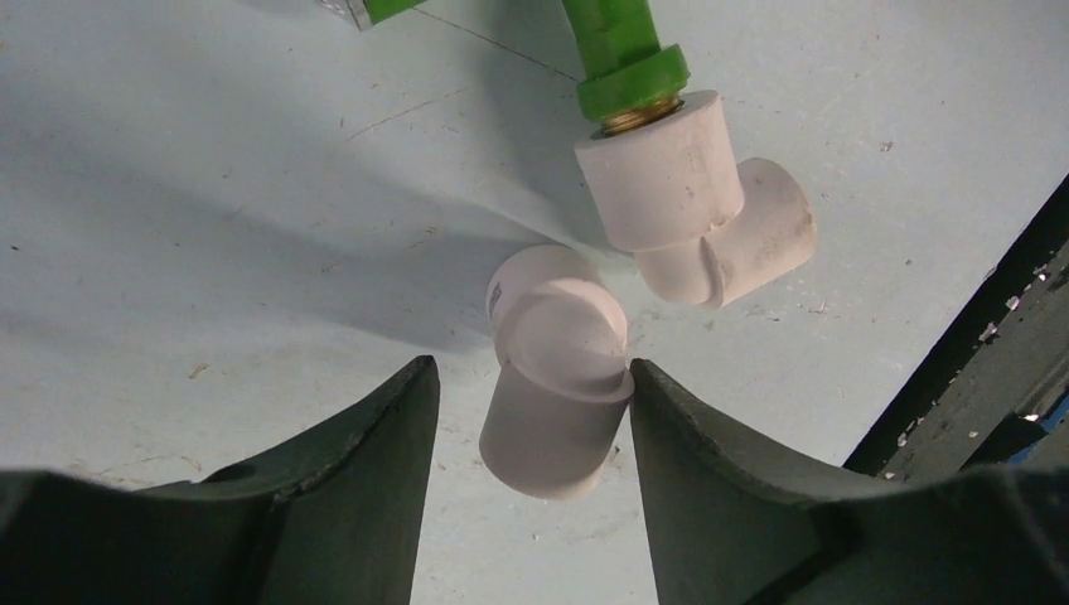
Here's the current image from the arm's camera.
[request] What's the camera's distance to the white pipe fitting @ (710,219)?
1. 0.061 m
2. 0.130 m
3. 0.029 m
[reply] 2
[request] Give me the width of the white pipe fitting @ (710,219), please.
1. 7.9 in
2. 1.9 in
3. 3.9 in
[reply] 2
